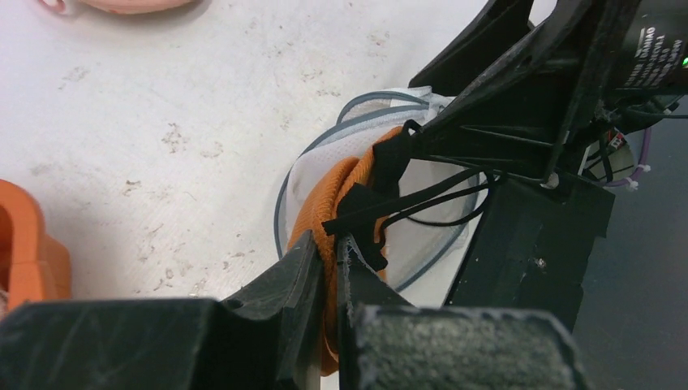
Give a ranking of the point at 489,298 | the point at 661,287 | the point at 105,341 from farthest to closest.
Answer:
the point at 661,287 → the point at 489,298 → the point at 105,341

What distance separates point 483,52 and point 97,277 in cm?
39.7

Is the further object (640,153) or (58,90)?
(640,153)

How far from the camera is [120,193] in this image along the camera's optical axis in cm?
36.9

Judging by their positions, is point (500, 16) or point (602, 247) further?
point (602, 247)

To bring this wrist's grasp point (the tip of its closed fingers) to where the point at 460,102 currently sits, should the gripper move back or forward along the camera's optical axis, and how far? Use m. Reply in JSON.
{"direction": "forward", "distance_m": 0.039}

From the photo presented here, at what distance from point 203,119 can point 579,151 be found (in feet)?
1.52

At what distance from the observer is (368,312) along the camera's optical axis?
0.03 meters

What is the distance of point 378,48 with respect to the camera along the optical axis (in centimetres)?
46.8

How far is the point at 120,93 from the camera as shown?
40.5 cm

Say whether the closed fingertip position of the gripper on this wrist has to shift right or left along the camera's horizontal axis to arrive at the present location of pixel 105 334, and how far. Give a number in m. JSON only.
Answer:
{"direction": "left", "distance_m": 0.016}

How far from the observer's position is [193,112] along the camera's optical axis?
0.41 metres

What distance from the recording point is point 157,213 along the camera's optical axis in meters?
0.37

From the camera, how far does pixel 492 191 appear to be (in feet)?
1.37

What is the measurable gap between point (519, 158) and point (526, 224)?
0.25 metres

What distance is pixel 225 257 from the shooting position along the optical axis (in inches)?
14.23

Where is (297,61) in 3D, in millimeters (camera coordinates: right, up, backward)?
(-57, 176, -447)

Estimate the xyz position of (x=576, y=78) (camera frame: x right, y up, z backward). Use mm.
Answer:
(108, 56, -160)

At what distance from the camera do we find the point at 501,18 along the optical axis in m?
0.23

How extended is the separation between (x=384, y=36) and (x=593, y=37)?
0.37 meters

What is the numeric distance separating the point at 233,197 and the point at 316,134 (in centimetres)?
12.0

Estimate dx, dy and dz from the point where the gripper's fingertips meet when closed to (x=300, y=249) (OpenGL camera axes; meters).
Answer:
(-0.009, 0.000, 0.032)

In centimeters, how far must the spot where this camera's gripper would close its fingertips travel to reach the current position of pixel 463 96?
11.0

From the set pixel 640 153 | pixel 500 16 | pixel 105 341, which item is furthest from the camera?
pixel 640 153

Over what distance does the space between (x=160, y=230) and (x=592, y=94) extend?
0.38 m

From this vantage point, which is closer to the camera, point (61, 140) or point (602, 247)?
point (61, 140)

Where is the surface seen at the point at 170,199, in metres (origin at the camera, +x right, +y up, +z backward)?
(-0.183, 0.000, -0.373)
